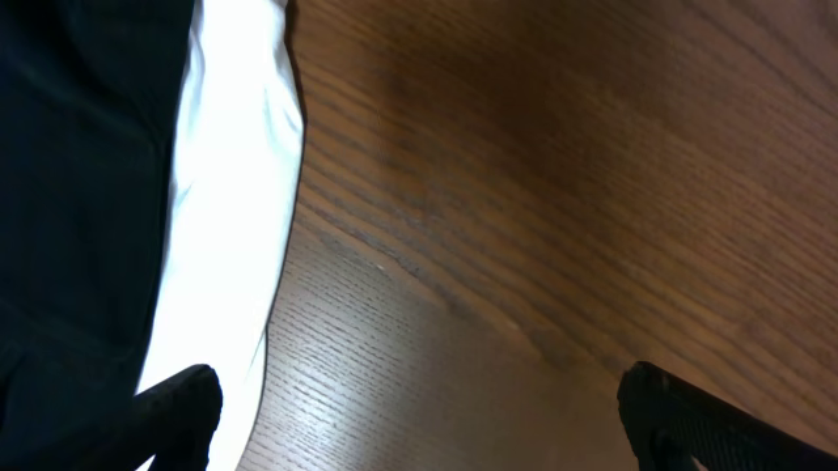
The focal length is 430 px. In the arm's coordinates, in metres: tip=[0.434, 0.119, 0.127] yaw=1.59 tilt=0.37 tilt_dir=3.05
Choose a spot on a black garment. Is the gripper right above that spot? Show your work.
Black garment: pixel (92, 51)
Where the gripper would land: (408, 275)
Error right in the picture ≈ -0.147 m
Error up in the picture ≈ 0.107 m
Picture right, in the arm's axes = (cos(yaw), sin(yaw)) = (cos(1.59), sin(1.59)) = (-0.019, 1.000)
Picture up, in the arm's axes = (-sin(yaw), cos(yaw)) = (-1.000, -0.019)
Move = error right · picture right + error up · picture up = -0.147 · (-0.019, 1.000) + 0.107 · (-1.000, -0.019) = (-0.104, -0.149) m
Target = tip + move = (0.434, 0.119) + (-0.104, -0.149) = (0.330, -0.030) m
Length of the move = √((-0.104)² + (-0.149)²) = 0.182 m
Lined up (within 0.02 m)? 0.182 ≥ 0.02, so no
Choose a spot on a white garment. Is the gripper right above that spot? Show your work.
White garment: pixel (240, 119)
Where the gripper would land: (408, 275)
Error right in the picture ≈ -0.085 m
Error up in the picture ≈ 0.079 m
Picture right, in the arm's axes = (cos(yaw), sin(yaw)) = (cos(1.59), sin(1.59)) = (-0.019, 1.000)
Picture up, in the arm's axes = (-sin(yaw), cos(yaw)) = (-1.000, -0.019)
Move = error right · picture right + error up · picture up = -0.085 · (-0.019, 1.000) + 0.079 · (-1.000, -0.019) = (-0.077, -0.087) m
Target = tip + move = (0.434, 0.119) + (-0.077, -0.087) = (0.357, 0.032) m
Length of the move = √((-0.077)² + (-0.087)²) = 0.116 m
Lined up (within 0.02 m)? 0.116 ≥ 0.02, so no
